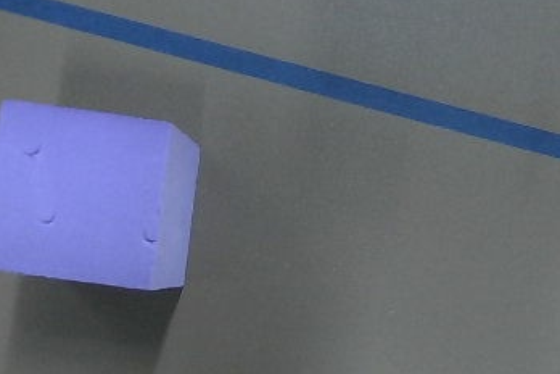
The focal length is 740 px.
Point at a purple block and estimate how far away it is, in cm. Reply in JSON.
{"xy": [92, 189], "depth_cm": 26.3}
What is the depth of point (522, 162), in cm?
32.4
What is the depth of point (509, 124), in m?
0.324
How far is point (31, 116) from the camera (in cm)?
26.3
